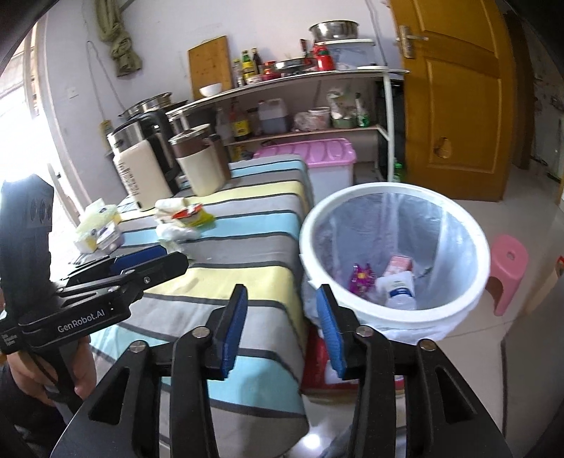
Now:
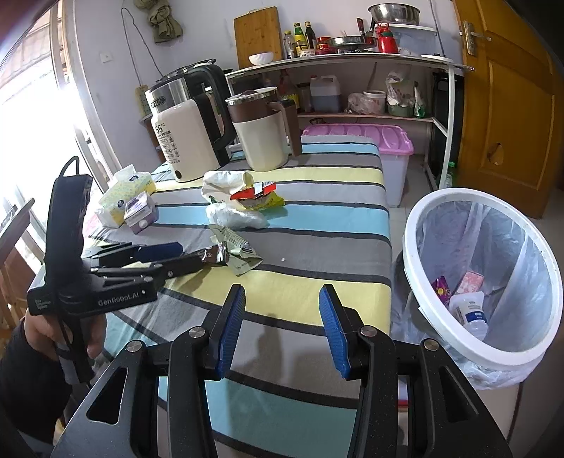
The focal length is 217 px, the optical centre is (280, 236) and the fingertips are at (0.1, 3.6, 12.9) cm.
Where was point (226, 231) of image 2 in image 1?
[171, 244]
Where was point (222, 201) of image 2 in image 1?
[168, 222]
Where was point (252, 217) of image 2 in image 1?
[188, 231]
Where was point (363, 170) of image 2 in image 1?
[283, 183]
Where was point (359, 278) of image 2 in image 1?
[261, 264]
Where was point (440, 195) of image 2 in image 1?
[345, 192]
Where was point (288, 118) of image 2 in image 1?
[216, 150]
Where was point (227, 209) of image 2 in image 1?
[171, 227]
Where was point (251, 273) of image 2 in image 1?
[188, 271]
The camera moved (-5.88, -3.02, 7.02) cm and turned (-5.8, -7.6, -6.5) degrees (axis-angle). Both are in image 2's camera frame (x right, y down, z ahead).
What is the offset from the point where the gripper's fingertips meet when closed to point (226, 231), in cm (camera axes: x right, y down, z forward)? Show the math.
Match in image 1: (171, 244)
Lens distortion: too large to triangulate
Estimated depth ≈ 23.5 cm
Right of the camera ≈ -6.0 cm
Down from the camera ≈ -0.5 cm
Offset = (right, down, depth) − fingertips = (-6.0, -0.5, 23.5) − (0.1, 3.6, 12.9) = (-6.1, -4.1, 10.6) cm
Would the fingertips close on that exact spot? no
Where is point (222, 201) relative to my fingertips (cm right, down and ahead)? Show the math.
Match in image 1: (168, 222)
Lens distortion: too large to triangulate
Estimated depth ≈ 29.0 cm
Right of the camera ≈ -8.1 cm
Down from the camera ≈ -4.9 cm
Offset = (right, down, depth) − fingertips = (-8.1, -4.9, 29.0) − (0.1, 3.6, 12.9) = (-8.2, -8.5, 16.1) cm
Would the fingertips close on that exact spot? no
